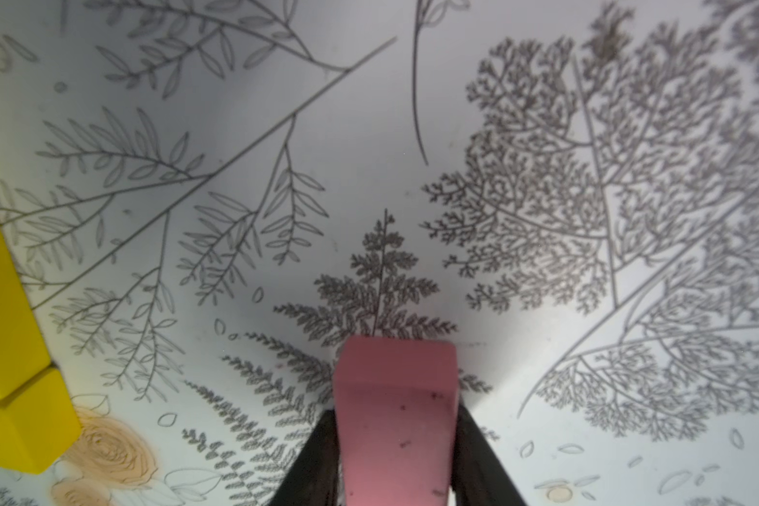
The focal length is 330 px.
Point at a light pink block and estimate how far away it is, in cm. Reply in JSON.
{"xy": [395, 387], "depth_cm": 8.0}
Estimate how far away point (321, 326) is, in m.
0.089
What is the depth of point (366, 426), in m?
0.086
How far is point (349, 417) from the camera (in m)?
0.086
